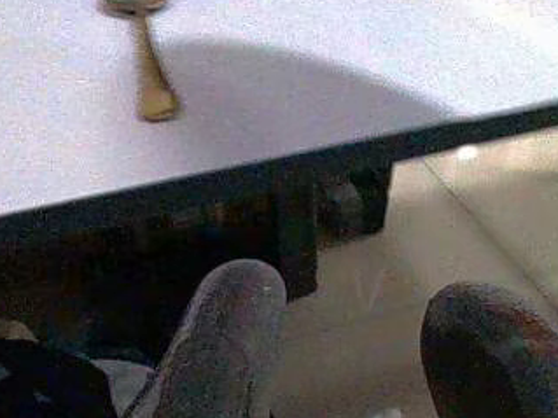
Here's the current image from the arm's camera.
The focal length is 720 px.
Give me the range from the camera to the point at (111, 167). In centimetres, please.
=> 30.6 centimeters
How far from the camera would you say the spoon at (144, 44) is? In centimetres, please.
=> 40.0 centimeters
How long would a straight line from the spoon at (144, 44) to the point at (506, 354) be? In centimetres, please.
=> 35.5 centimeters
Work out how far the point at (153, 14) is from the camera's viewpoint. In centimetres, please.
=> 43.9 centimeters
Less than 30 centimeters from the camera: is that where the point at (502, 56) is?
=> no
